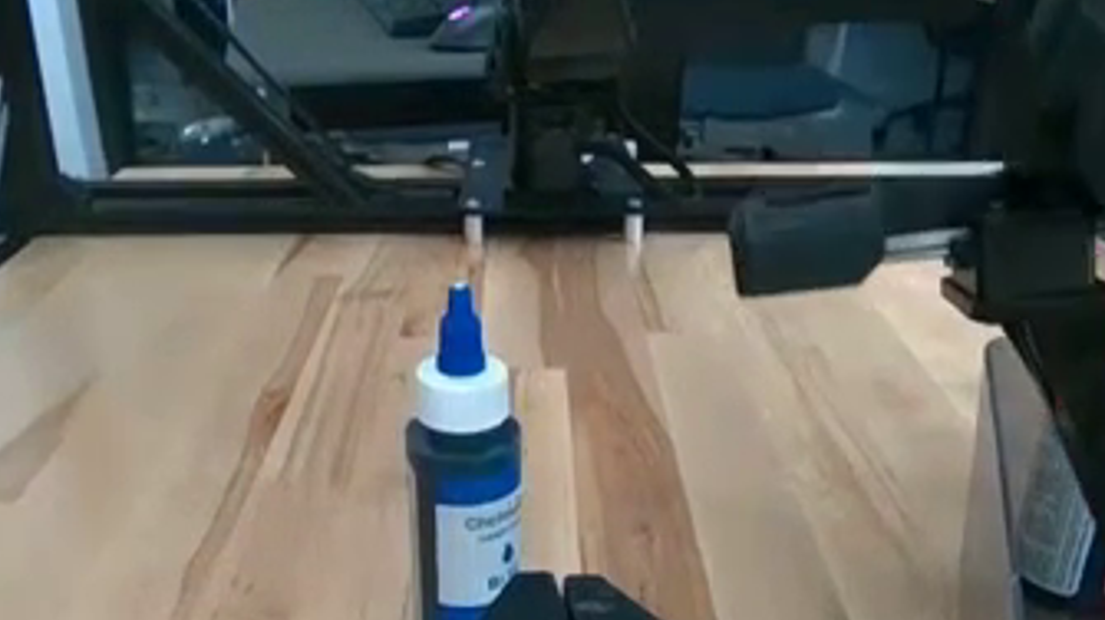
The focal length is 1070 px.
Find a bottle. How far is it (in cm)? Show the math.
Pixel: (460, 433)
Edge pixels: (413, 469), (519, 469)
Apparent size = 519 - 413 = 106 px
Real size ≈ 3.1 cm
Depth = focal length · real size / apparent size = 1070 · 3.1 / 106 = 31.3 cm
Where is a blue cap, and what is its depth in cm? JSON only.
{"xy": [460, 357], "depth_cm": 30.3}
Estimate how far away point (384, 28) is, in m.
1.188
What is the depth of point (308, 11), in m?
1.342
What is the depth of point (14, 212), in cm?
73.6
